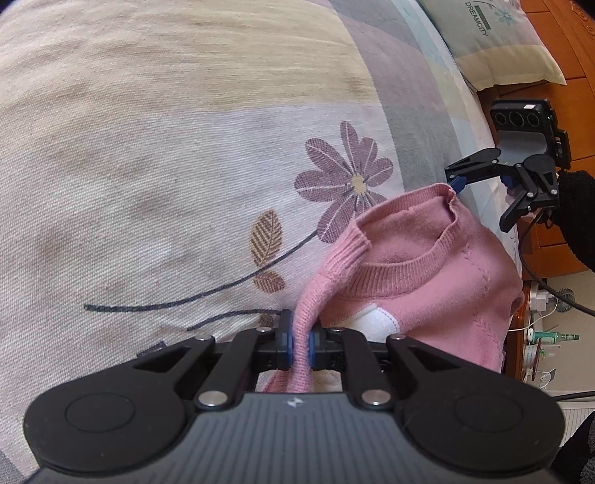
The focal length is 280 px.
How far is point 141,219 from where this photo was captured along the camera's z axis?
0.354 ft

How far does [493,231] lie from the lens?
46.0 cm

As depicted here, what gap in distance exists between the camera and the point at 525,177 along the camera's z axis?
0.730 ft

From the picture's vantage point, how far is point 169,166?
4.59 inches

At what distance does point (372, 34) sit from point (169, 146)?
29.6 cm

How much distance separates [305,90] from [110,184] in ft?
0.474

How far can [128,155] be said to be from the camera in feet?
0.341

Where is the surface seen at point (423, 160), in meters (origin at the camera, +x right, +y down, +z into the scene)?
(0.141, -0.101, 0.271)

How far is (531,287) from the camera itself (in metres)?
0.730

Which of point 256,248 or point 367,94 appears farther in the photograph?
point 367,94

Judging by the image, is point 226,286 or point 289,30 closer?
point 226,286

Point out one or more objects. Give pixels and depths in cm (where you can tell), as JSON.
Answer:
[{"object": "woven sheet", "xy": [149, 186], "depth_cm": 11.0}, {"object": "pillow", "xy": [498, 41]}, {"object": "pink knit sweater", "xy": [428, 283]}]

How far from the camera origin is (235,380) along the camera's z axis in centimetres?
6.8

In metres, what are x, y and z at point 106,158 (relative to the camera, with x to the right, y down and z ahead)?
(-0.083, -0.041, 0.097)

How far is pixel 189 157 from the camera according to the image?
12.4 cm

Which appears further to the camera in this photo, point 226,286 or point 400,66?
point 400,66

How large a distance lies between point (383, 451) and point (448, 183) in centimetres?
34.4

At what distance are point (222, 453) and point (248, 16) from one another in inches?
9.38
